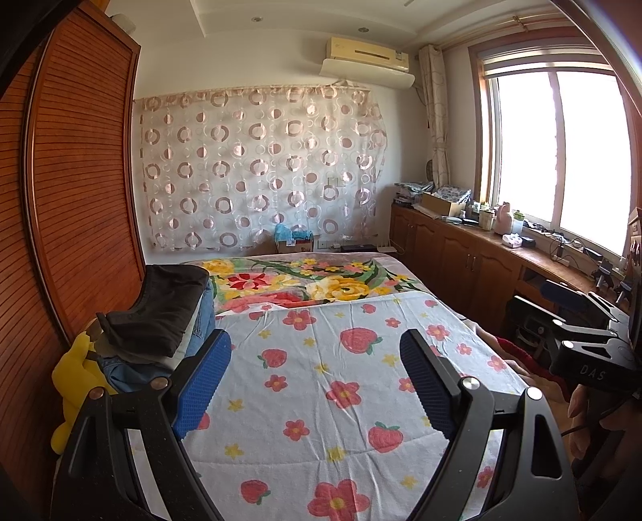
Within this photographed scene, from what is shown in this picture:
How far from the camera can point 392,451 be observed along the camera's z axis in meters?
0.244

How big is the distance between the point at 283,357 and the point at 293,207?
1934 millimetres

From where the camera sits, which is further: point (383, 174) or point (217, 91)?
point (383, 174)

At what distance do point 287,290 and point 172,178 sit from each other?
155.5 cm

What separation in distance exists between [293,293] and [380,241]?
5.235ft

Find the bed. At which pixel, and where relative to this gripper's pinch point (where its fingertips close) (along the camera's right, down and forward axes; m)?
(321, 401), offset (0.010, 0.156, 0.198)

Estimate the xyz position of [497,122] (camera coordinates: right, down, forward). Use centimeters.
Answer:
(153.8, -125.1, 137.3)

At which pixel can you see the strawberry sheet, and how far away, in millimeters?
(361, 433), 276 millimeters

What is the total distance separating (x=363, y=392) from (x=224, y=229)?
2071mm

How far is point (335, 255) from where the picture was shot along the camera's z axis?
1.667 m

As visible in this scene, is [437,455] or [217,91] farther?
[217,91]

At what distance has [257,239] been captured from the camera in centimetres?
223.7

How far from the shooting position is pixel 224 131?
1.765m

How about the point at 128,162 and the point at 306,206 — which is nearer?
the point at 128,162

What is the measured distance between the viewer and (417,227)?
6.670 ft

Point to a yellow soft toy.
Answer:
(76, 381)

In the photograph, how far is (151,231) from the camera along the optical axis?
6.377 feet

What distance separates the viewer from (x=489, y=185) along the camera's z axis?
5.456 ft

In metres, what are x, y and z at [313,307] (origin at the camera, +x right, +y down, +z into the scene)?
(-0.002, 0.083, 0.558)

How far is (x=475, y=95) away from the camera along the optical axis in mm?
1372
